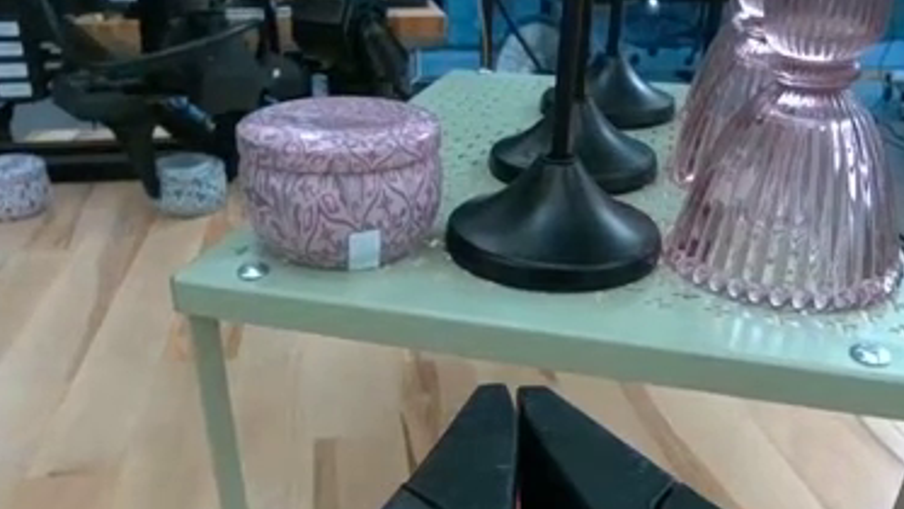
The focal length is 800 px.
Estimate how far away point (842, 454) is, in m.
0.38
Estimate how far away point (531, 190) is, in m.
0.24
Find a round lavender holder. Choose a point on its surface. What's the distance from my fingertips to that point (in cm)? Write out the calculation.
Where the fingertips would meet: pixel (533, 433), depth ≈ 10.9 cm
Round lavender holder: pixel (342, 166), depth ≈ 21.9 cm
Forward = object depth - fingertip depth = 21.9 - 10.9 = 11.0 cm
Right of the fingertips ≈ -4.2 cm
Down from the fingertips ≈ -5.5 cm
Distance = √(forward² + right² + down²) = √(11.0² + (-4.2)² + (-5.5)²) = 13.0 cm
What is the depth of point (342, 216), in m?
0.23
